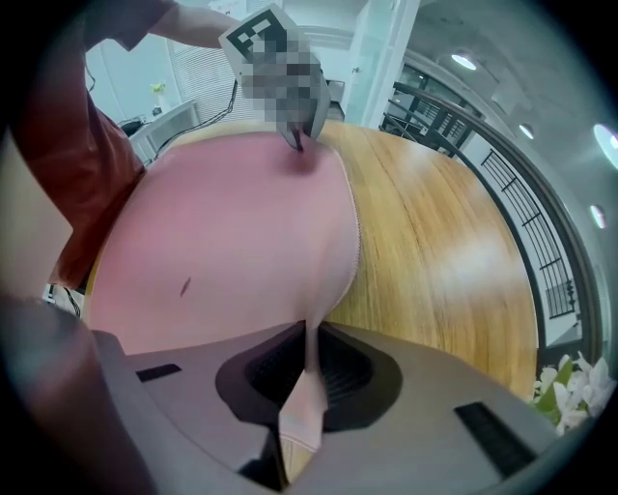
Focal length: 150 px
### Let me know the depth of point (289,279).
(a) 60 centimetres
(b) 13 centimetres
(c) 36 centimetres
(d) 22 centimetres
b

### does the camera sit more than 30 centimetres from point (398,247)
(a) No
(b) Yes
a

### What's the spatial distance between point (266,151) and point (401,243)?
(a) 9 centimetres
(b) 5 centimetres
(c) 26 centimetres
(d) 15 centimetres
c

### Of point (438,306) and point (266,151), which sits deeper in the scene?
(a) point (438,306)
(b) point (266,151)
b

